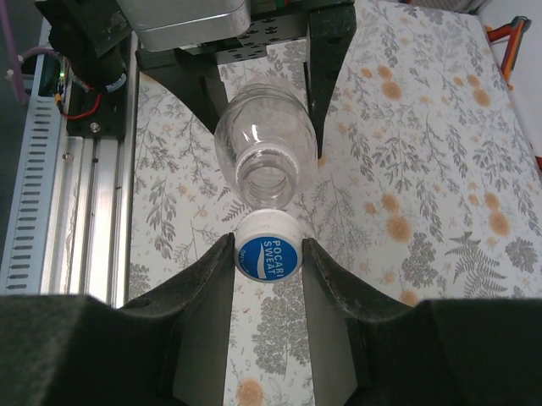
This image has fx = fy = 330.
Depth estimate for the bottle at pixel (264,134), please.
Approximately 17.3cm.
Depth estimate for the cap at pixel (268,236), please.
Approximately 13.3cm.
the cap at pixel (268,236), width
I'd say 2.7cm.
